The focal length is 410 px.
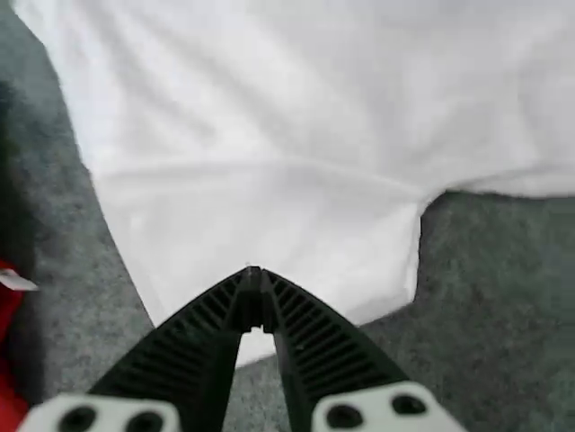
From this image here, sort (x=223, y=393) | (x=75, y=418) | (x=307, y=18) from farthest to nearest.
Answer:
1. (x=307, y=18)
2. (x=223, y=393)
3. (x=75, y=418)

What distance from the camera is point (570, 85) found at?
18.1 centimetres

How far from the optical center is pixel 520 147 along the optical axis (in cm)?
18.3

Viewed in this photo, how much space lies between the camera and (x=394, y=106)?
0.182m

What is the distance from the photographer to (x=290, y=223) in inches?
7.33

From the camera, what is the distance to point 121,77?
18.3cm

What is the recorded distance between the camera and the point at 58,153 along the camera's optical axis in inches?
7.27

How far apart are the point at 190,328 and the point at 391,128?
0.422 ft

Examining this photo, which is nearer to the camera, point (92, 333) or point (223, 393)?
point (223, 393)

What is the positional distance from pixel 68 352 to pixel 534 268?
21.9cm

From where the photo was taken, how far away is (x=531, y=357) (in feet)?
0.630

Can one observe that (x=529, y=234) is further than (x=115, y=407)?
Yes

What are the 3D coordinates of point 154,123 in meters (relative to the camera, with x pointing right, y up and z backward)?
(-0.056, 0.040, -0.185)

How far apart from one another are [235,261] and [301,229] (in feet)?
0.111

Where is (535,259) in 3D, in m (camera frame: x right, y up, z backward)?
(0.118, -0.022, -0.189)

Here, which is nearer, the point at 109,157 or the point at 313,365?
the point at 313,365

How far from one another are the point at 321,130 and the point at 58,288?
5.52 inches

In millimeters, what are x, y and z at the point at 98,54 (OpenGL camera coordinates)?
(-80, 69, -182)

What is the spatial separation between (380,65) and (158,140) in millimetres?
105

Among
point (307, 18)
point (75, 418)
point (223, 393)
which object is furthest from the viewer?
point (307, 18)

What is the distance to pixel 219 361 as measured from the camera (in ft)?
0.304

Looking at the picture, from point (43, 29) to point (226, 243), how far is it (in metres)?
0.124

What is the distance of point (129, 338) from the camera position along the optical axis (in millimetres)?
191
